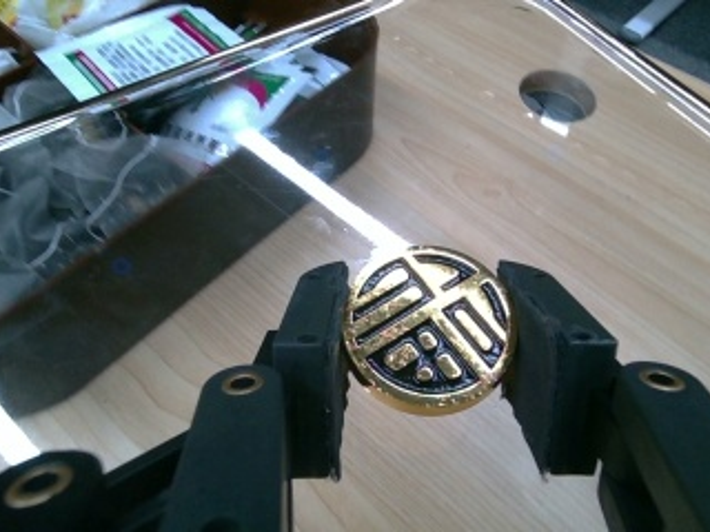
Checking the surface at 489,156 against the round gold-and-black knob seen at 427,331, the one with less depth is the round gold-and-black knob seen at 427,331.
The surface at 620,69 is farther from the camera than the dark brown divided tray seen at 136,275 by 12.7 centimetres.
The depth at the surface at 163,123 is 24.0 centimetres.
